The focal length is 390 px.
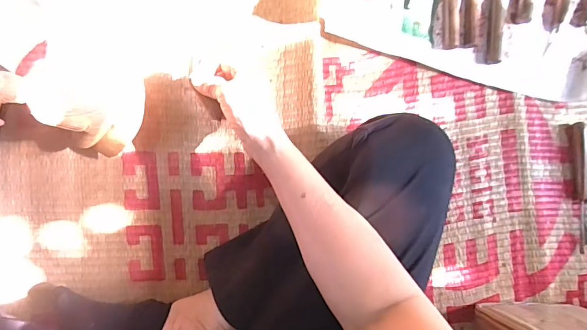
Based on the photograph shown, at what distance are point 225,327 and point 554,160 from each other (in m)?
0.510

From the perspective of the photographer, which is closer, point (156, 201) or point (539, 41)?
point (156, 201)

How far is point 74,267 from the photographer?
482 millimetres

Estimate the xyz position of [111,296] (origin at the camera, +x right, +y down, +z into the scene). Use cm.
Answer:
(-23.3, 16.8, 48.7)

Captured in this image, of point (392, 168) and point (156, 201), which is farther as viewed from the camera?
point (156, 201)

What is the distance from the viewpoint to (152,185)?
500 mm

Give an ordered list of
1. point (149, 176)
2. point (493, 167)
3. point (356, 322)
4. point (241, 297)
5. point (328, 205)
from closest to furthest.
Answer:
point (356, 322)
point (328, 205)
point (241, 297)
point (149, 176)
point (493, 167)

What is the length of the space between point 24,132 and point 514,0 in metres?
0.669

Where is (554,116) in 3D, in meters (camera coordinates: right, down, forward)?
(0.370, -0.067, 0.578)

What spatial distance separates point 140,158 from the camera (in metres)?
0.498

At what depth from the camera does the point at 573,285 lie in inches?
22.56

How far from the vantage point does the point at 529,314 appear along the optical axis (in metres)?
0.507

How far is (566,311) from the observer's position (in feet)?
1.739

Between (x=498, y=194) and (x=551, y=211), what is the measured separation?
0.079 m

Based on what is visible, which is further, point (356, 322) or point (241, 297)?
point (241, 297)

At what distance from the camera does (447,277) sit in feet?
1.819

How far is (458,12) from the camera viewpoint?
547mm

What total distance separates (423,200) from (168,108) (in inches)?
12.99

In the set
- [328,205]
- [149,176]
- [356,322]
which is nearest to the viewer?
[356,322]

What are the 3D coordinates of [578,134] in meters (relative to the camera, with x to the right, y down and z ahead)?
(0.401, -0.042, 0.575)

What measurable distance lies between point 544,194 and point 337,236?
14.83 inches

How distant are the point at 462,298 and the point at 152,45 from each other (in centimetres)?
54.7

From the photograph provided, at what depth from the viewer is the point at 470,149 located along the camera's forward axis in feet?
1.846
